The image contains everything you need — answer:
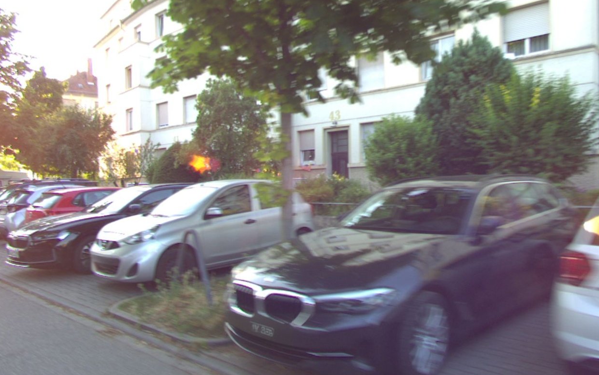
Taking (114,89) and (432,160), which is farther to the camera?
(114,89)

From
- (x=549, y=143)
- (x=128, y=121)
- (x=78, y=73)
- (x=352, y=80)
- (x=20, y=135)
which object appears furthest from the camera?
(x=78, y=73)

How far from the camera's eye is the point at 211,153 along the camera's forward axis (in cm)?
2047

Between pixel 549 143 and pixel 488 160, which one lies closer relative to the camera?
pixel 549 143

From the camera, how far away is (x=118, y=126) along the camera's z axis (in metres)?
37.1

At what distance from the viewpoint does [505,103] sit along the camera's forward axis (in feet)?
35.8

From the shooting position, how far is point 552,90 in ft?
33.8

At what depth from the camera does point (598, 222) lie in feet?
10.7

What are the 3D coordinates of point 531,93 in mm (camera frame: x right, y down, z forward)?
(5374, -2098, 10583)

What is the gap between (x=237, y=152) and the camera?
20270mm

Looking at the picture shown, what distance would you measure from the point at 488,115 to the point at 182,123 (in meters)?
23.4

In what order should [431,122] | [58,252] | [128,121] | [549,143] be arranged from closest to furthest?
[58,252] → [549,143] → [431,122] → [128,121]

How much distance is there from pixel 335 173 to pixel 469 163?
10458 millimetres

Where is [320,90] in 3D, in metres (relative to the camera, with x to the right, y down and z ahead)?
(0.32, -1.35, 6.87)

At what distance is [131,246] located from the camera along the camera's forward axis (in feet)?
21.9

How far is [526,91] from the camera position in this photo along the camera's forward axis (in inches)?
421

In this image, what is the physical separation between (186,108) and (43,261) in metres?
24.1

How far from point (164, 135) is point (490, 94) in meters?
25.3

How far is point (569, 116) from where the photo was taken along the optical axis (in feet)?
32.9

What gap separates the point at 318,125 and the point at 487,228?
18.7 meters

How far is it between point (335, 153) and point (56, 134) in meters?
18.4

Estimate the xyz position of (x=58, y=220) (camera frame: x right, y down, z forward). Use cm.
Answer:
(-421, 56, 892)
